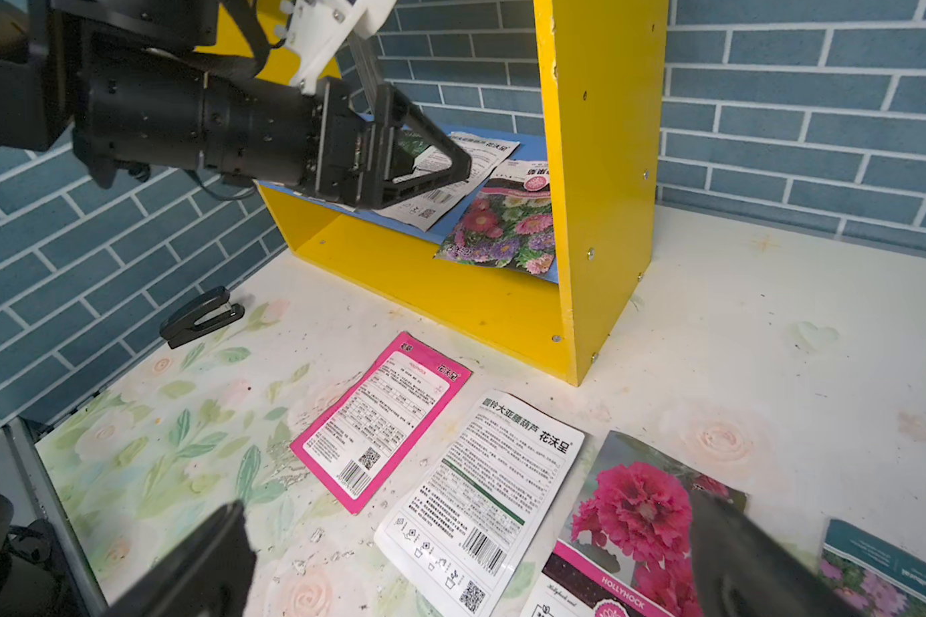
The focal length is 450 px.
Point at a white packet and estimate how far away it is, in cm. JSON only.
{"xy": [458, 532], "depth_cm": 38.1}
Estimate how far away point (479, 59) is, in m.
0.733
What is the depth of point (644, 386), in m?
0.446
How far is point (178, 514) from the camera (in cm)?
44.7
